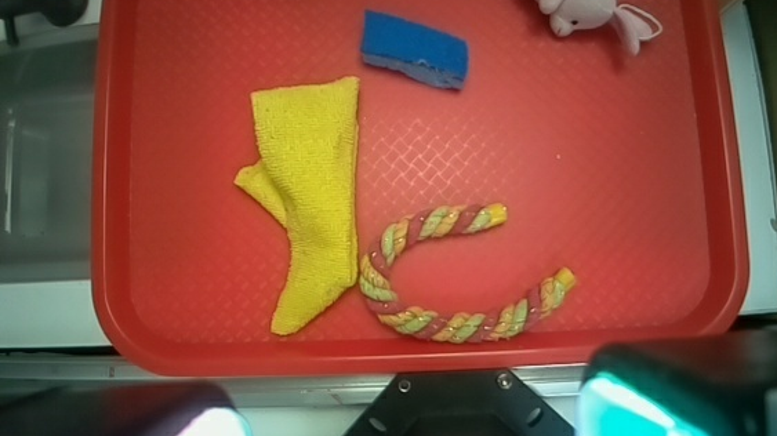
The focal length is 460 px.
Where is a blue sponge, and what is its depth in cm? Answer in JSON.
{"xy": [416, 48], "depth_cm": 27.9}
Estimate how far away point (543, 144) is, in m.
0.296
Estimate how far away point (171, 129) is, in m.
0.291
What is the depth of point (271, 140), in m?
0.250
